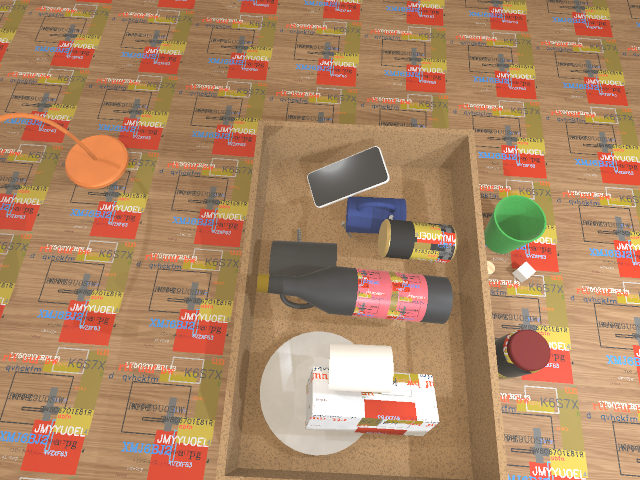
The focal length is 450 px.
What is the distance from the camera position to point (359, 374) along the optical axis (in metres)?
0.62

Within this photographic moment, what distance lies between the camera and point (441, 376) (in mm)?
778

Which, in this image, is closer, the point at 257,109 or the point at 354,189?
the point at 354,189

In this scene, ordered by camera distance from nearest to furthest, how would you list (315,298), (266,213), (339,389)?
(339,389)
(315,298)
(266,213)

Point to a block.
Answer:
(523, 272)

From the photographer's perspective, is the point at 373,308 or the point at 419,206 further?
the point at 419,206

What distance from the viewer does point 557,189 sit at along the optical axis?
924mm

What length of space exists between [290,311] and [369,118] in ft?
1.51

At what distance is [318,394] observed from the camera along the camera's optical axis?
659 mm

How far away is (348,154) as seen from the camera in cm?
90.7

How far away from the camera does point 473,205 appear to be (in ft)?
2.56

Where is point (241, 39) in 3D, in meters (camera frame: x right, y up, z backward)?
(-0.186, 0.476, -1.068)

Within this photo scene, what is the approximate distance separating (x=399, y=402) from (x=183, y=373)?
371 mm

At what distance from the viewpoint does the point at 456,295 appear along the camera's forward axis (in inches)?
32.81

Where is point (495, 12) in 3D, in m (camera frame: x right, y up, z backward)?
(0.434, 0.562, -1.111)

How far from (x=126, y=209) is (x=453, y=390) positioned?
703 millimetres

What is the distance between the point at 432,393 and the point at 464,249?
269 mm

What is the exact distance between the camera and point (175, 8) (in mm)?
1103

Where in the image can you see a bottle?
(367, 293)
